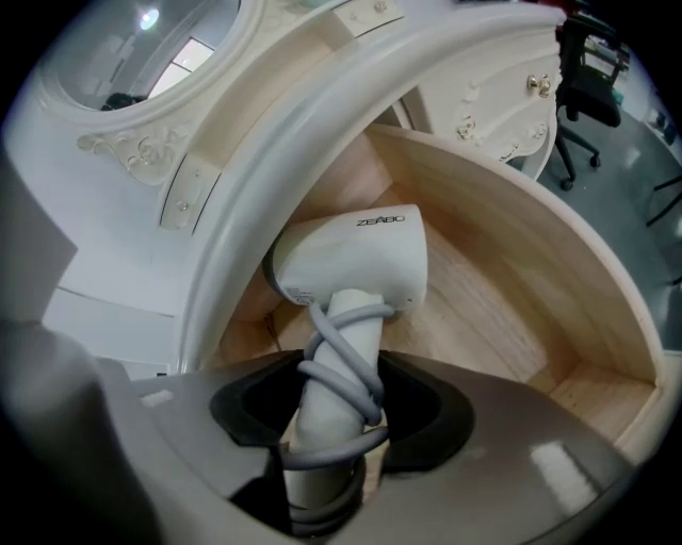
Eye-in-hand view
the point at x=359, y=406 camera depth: 7cm
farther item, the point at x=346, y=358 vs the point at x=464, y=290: The point at x=464, y=290
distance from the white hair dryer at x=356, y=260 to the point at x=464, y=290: 9cm
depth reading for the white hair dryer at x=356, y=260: 9cm
